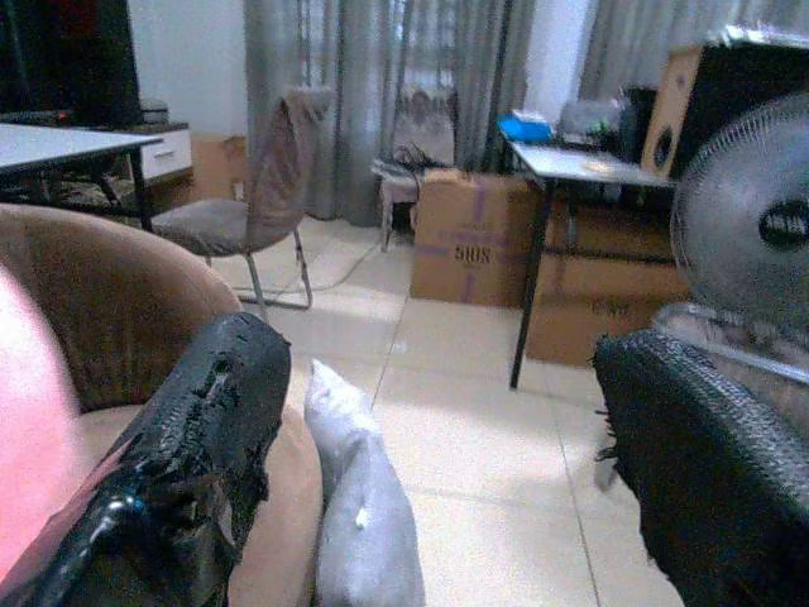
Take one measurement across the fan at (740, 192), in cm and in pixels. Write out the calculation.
True span ≈ 40.8 cm
Edges: (740, 118), (740, 312)
Span in pixels = 312 − 118 = 194 px
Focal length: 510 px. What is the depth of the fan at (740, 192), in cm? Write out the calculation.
Distance from the camera = focal length × true span ÷ span in pixels = 510 × 40.8 ÷ 194 = 107.3 cm
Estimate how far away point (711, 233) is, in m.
1.081
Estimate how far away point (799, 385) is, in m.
0.971
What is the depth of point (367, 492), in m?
0.731
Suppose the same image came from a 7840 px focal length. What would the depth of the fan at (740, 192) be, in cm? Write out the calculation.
Distance from the camera = focal length × true span ÷ span in pixels = 7840 × 40.8 ÷ 194 = 1648.8 cm
